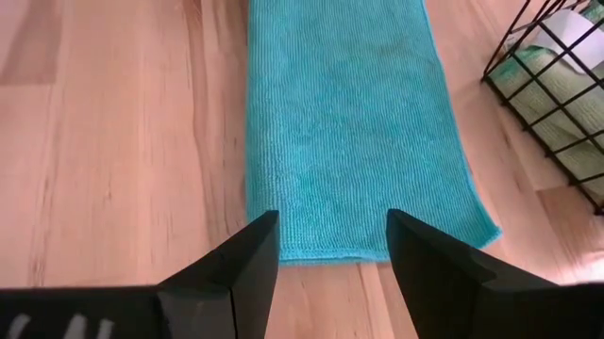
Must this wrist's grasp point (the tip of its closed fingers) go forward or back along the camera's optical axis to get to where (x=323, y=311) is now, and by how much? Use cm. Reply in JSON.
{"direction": "forward", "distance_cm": 5.8}

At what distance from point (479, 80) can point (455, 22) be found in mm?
64

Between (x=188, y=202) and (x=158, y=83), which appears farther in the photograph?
(x=158, y=83)

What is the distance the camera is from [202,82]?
8.19 inches

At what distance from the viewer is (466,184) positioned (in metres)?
0.206

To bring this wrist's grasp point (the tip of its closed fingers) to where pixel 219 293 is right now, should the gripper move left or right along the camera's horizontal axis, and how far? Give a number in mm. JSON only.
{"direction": "left", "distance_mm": 26}

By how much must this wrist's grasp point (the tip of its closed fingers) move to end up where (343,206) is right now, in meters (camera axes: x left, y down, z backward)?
(-0.011, 0.003, -0.079)

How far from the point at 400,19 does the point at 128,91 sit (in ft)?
0.704

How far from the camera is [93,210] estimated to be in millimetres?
167

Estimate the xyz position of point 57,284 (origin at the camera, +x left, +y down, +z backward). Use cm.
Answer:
(12.6, 5.7, -15.2)

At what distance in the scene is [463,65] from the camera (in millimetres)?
252

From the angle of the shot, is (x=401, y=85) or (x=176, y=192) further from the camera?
(x=401, y=85)

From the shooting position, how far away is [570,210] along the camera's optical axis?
0.710 feet

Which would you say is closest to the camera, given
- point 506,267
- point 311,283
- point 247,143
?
point 506,267

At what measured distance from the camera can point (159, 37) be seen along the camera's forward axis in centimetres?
21.7

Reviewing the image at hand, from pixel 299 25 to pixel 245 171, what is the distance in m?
0.125

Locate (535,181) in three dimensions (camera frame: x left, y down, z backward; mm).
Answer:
(-166, 8, -221)

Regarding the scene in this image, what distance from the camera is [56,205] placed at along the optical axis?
165 millimetres

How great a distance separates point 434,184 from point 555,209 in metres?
0.094

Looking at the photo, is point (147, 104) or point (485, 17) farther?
point (485, 17)

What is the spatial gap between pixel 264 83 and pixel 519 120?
199 millimetres

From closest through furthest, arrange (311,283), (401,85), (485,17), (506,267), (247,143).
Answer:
1. (506,267)
2. (311,283)
3. (247,143)
4. (401,85)
5. (485,17)

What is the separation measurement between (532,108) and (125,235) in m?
0.286

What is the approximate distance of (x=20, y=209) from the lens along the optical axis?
162 millimetres

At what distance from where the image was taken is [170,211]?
17.4 cm

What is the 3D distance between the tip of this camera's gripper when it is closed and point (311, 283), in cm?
7.7

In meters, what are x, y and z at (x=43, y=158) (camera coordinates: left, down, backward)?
(0.151, -0.007, -0.173)
